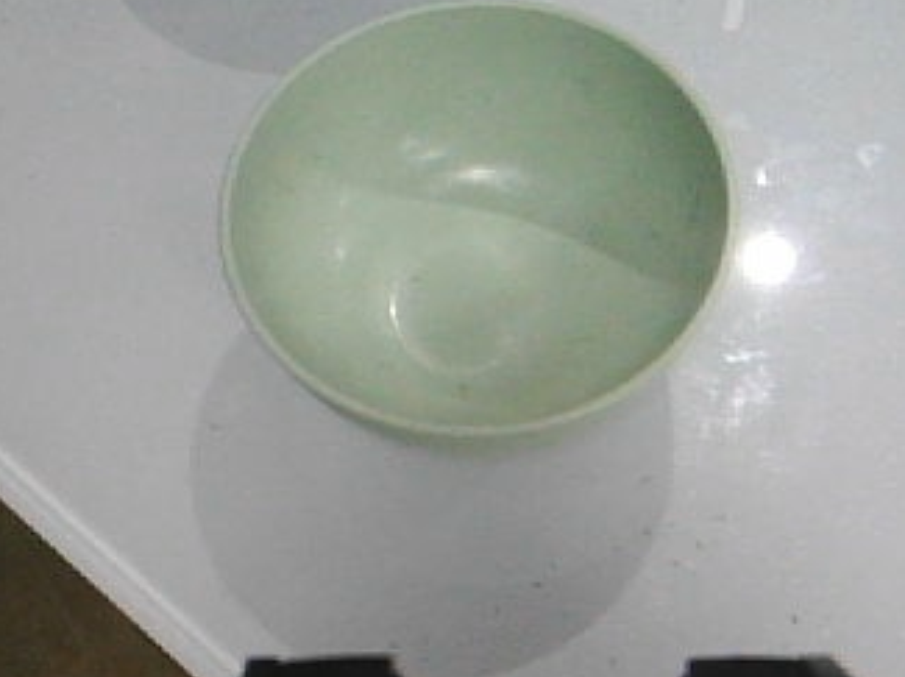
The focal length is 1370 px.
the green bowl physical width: 13.0 cm
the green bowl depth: 42.0 cm
